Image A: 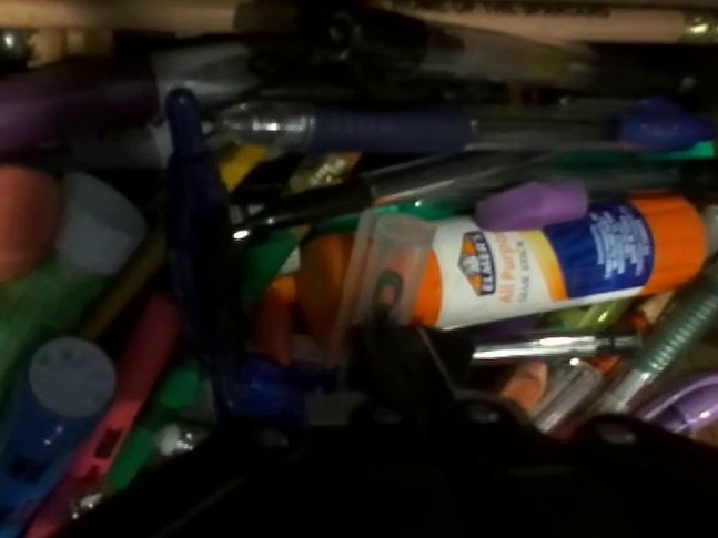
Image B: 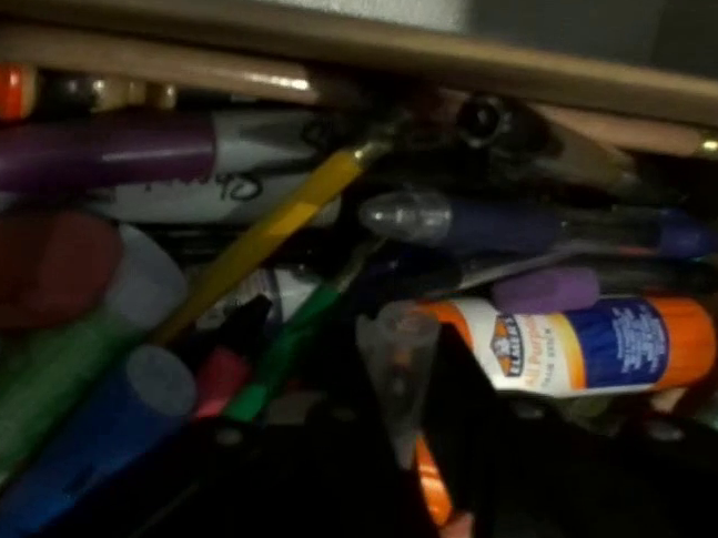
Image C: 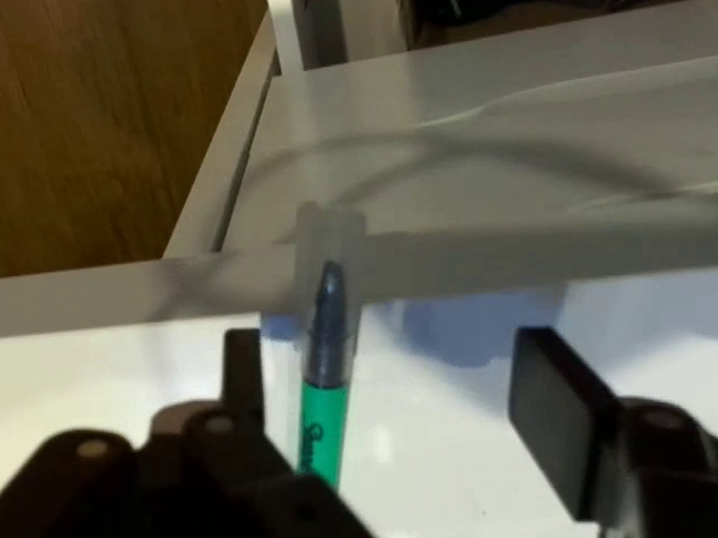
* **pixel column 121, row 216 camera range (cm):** 99
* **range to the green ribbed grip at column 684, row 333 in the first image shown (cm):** 22
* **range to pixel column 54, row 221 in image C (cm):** 99
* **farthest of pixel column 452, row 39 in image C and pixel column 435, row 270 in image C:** pixel column 452, row 39 in image C
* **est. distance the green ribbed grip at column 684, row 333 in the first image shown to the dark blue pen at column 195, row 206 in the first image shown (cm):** 14
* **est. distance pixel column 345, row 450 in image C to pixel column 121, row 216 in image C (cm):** 84
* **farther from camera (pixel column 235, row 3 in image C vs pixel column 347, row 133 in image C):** pixel column 235, row 3 in image C
